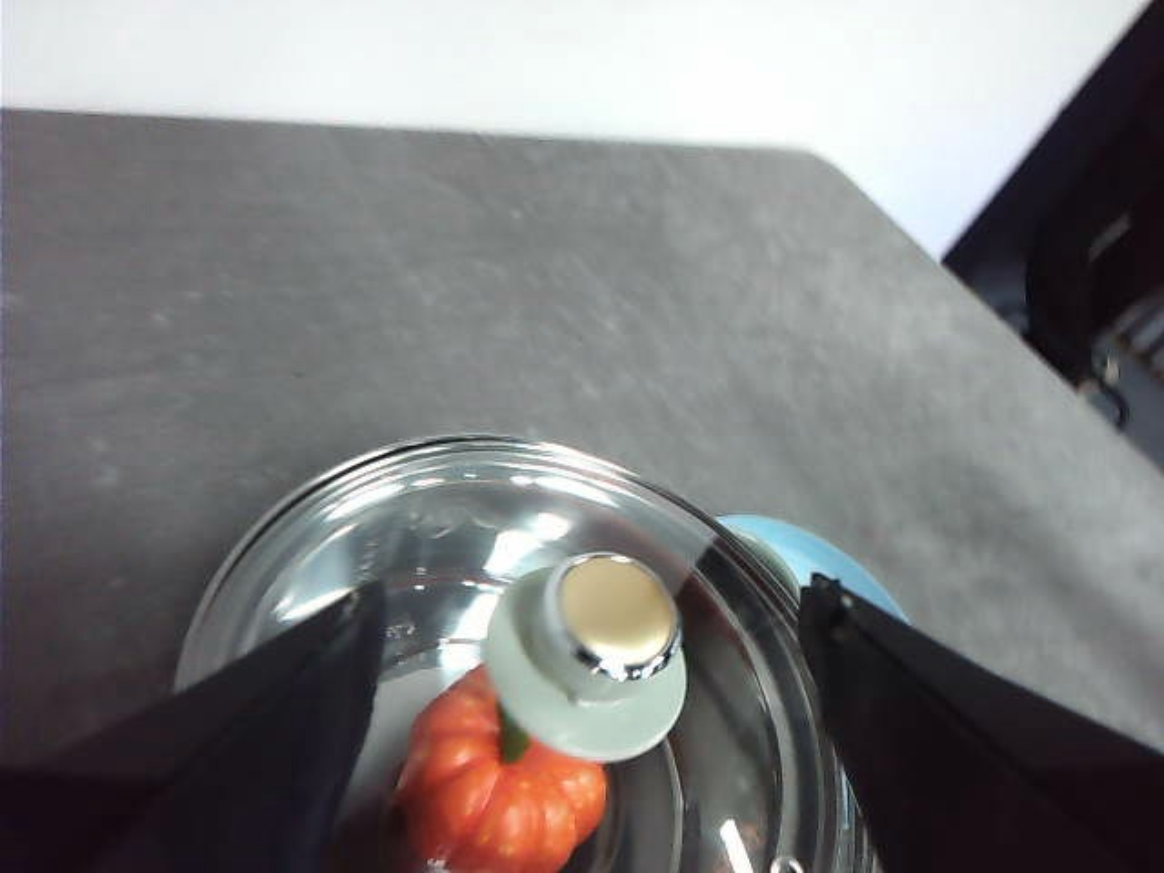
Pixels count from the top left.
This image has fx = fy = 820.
Checking: how far is the knob from my camera right now?
Answer:
9.5 in
How much is the width of the lid?
Answer:
2.3 in
Checking: how far is the knob near column 593, row 655 from the lid near column 548, row 617?
Answer:
0.7 in
What distance separates the lid from the camera?
Answer:
9.7 in
